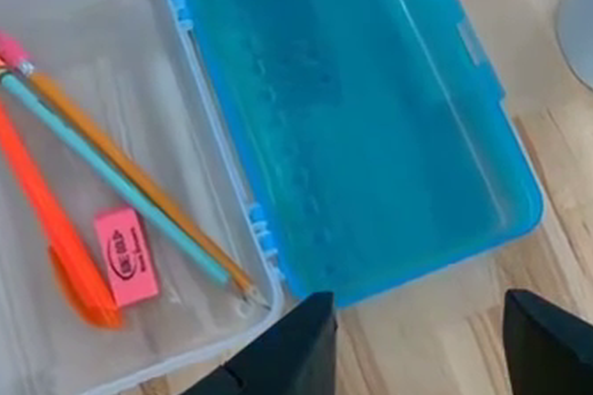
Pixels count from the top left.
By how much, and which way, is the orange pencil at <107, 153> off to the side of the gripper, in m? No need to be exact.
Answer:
0.15 m left
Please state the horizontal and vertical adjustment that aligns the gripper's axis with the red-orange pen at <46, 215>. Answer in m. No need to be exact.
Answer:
0.17 m left / 0.04 m down
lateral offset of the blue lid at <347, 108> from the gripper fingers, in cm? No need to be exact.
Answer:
3 cm left
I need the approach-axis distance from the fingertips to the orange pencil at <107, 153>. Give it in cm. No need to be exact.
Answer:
around 19 cm
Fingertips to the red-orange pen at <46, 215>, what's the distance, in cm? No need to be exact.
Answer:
around 24 cm
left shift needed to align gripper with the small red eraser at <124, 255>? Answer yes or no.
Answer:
yes
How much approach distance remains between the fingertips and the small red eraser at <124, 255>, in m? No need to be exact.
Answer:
around 0.15 m
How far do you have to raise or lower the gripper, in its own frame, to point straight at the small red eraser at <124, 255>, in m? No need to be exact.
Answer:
0.06 m down
